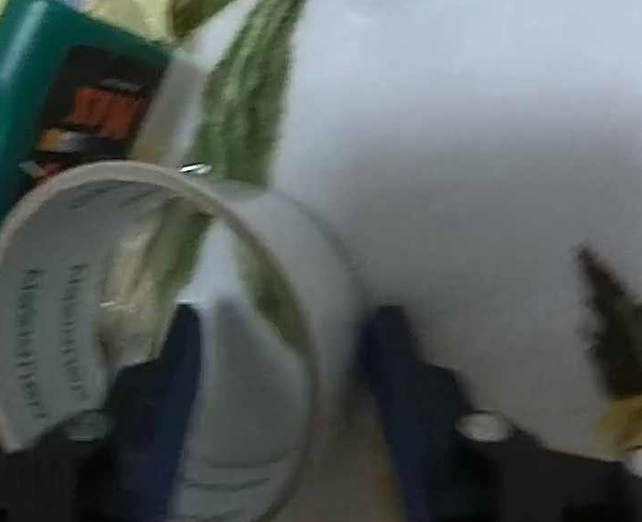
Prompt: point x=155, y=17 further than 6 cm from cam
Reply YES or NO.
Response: YES.

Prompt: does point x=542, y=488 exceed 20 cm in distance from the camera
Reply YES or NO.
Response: NO.

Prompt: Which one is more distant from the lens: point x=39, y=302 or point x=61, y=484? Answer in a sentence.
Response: Point x=39, y=302 is deeper.

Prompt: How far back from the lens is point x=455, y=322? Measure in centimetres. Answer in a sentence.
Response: I'd estimate 11.0 cm.

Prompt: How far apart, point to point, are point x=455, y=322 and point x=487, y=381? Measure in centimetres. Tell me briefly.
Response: ~1.4 cm

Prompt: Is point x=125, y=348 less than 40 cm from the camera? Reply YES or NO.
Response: YES.

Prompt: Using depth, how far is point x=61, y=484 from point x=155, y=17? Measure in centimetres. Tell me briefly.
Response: approx 11.4 cm

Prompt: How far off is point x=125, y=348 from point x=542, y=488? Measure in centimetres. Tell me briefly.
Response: Just about 12.1 cm.

